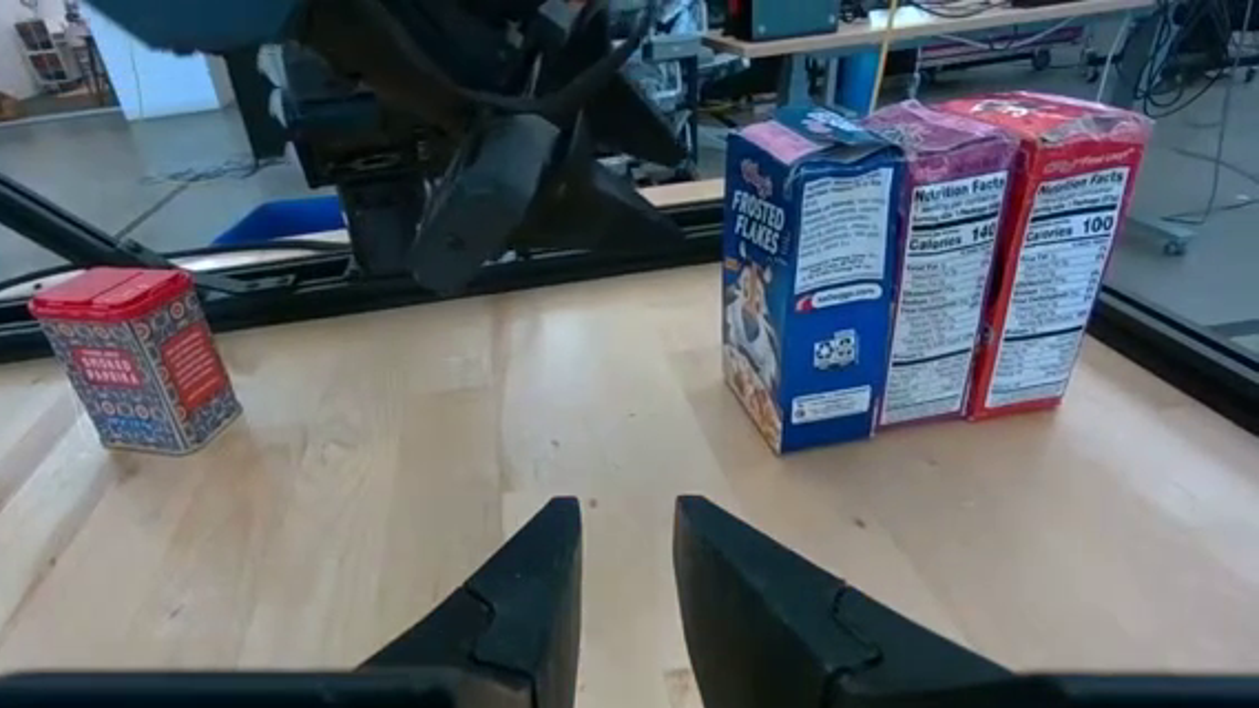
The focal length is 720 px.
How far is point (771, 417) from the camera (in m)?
0.301
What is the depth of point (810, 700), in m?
0.061
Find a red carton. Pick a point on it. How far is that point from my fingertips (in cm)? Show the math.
Where the fingertips would meet: pixel (623, 525), depth ≈ 10.9 cm
Red carton: pixel (1085, 136), depth ≈ 24.7 cm
Forward = object depth − fingertip depth = 24.7 − 10.9 = 13.8 cm
Right of the fingertips ≈ 17.5 cm
Down from the fingertips ≈ -11.2 cm
Distance = √(forward² + right² + down²) = √(13.8² + 17.5² + (-11.2)²) = 24.9 cm
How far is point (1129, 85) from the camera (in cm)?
223.9
